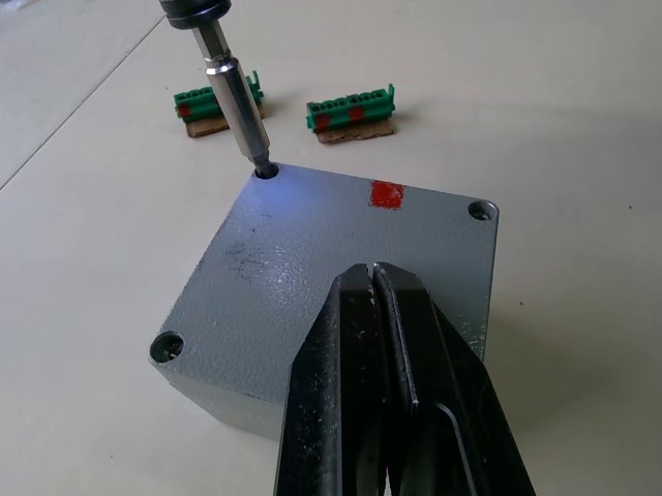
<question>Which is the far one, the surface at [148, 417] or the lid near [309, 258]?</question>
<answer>It's the surface at [148, 417].</answer>
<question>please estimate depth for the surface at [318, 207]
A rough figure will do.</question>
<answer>Close to 12 cm.</answer>
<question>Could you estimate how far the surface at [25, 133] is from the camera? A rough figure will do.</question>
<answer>It's 22 cm away.</answer>
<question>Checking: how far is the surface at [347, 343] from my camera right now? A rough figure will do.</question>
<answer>Looks like 7 cm.</answer>
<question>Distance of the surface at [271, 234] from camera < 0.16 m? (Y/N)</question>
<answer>Y</answer>
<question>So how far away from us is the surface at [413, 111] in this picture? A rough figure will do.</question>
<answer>The surface at [413, 111] sits about 23 cm away.</answer>
